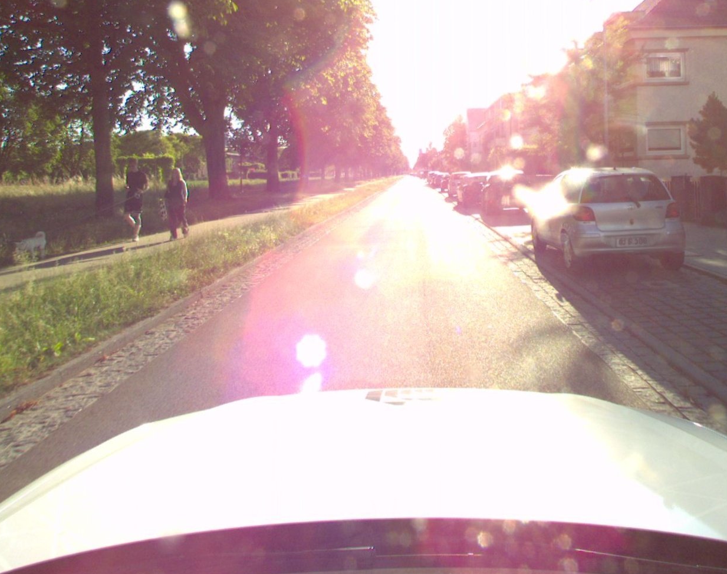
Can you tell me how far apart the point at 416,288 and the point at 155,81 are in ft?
65.1

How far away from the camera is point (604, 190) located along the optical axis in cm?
779

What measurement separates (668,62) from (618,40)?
3.19 m

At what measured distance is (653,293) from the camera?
21.8ft

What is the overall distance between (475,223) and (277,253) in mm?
6801

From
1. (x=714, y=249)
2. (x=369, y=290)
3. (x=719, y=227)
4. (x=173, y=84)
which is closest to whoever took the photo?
(x=369, y=290)

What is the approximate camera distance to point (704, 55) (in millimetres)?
21542

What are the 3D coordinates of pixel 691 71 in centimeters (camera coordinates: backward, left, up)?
(-2173, -1374, 875)

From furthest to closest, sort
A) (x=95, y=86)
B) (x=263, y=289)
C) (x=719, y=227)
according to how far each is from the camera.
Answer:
(x=95, y=86)
(x=719, y=227)
(x=263, y=289)

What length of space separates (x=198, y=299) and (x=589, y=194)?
555cm

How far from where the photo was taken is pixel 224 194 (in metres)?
25.9

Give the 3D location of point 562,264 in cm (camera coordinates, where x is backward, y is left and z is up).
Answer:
(-886, -313, 34)

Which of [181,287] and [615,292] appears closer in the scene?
[615,292]

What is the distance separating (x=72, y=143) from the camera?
5529cm

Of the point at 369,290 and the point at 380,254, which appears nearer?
the point at 369,290

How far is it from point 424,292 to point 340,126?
38488 mm

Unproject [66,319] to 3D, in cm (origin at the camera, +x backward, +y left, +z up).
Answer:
(-619, 297, -27)

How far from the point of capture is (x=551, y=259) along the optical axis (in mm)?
9343

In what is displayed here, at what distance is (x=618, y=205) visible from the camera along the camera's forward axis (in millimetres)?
7680

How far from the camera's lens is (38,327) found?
5749 millimetres

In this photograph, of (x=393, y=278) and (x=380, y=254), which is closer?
(x=393, y=278)

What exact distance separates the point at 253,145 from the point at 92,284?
33148mm

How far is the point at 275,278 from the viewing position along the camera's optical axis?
8599 mm
